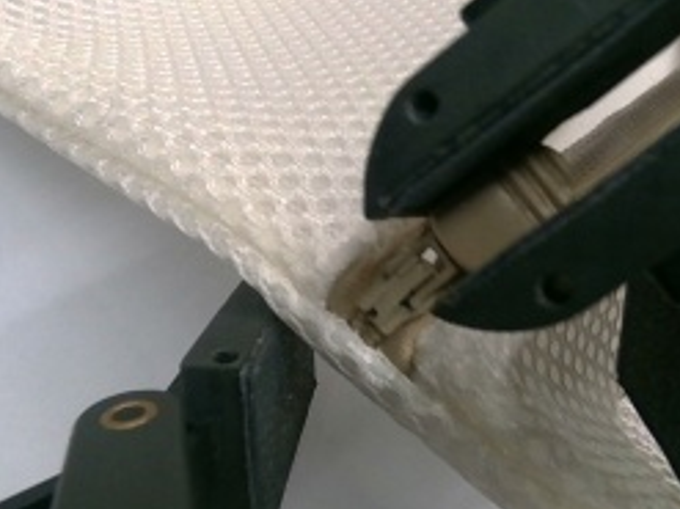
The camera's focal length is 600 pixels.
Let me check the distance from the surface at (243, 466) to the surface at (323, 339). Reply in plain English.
distance from the surface at (243, 466) to the surface at (323, 339) is roughly 1.6 cm
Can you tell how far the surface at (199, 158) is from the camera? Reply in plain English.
The camera is separated from the surface at (199, 158) by 8.0 cm.
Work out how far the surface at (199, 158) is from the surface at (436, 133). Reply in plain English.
The straight-line distance between the surface at (199, 158) and the surface at (436, 133) is 3.7 cm.
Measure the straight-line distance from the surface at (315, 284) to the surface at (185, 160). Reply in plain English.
The straight-line distance between the surface at (315, 284) and the surface at (185, 160) is 2.5 cm.
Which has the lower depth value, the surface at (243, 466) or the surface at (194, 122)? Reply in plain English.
Of the two, the surface at (243, 466) and the surface at (194, 122), the one nearest the camera is the surface at (243, 466).
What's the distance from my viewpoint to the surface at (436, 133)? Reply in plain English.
In this image, the depth of the surface at (436, 133) is roughly 5.4 cm.
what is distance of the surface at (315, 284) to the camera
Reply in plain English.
From the lens, the surface at (315, 284) is about 7.0 cm away.
